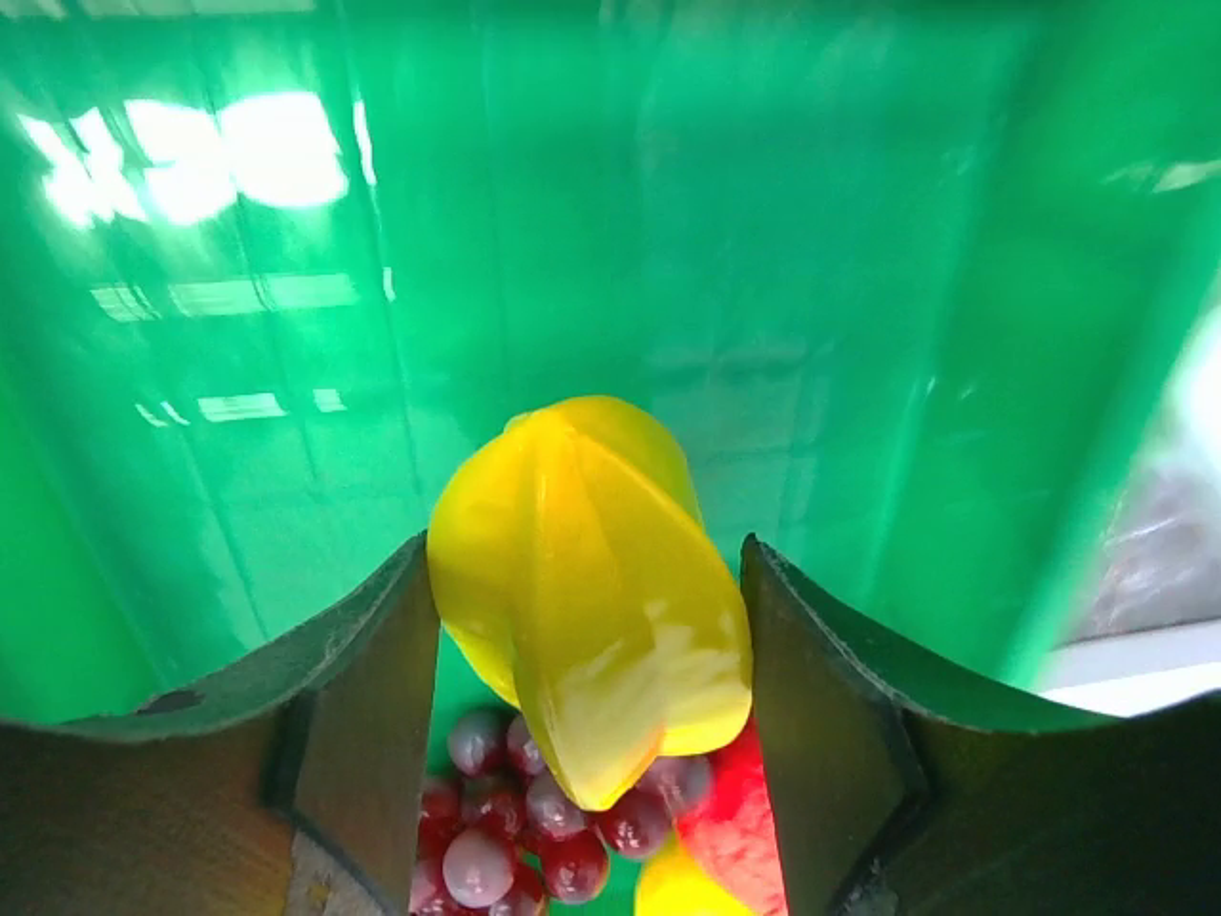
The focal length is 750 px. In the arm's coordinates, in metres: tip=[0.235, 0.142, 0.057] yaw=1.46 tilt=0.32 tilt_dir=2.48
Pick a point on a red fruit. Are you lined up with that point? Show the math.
Red fruit: at (575, 863)
Where the gripper would land: (597, 563)
Gap right in the image ≈ -0.007 m
Gap up in the image ≈ -0.116 m
Image right, in the arm's axes = (cos(yaw), sin(yaw)) = (cos(1.46), sin(1.46)) = (0.111, 0.994)
Image up, in the arm's axes = (-sin(yaw), cos(yaw)) = (-0.994, 0.111)
Move = gap right × image right + gap up × image up = -0.007 × (0.111, 0.994) + (-0.116) × (-0.994, 0.111) = (0.115, -0.020) m
Goal = tip + move = (0.235, 0.142) + (0.115, -0.020) = (0.350, 0.122) m
Distance to move = √(0.115² + (-0.020)²) = 0.117 m
Lined up (within 0.02 m)? 0.117 ≥ 0.02, so no
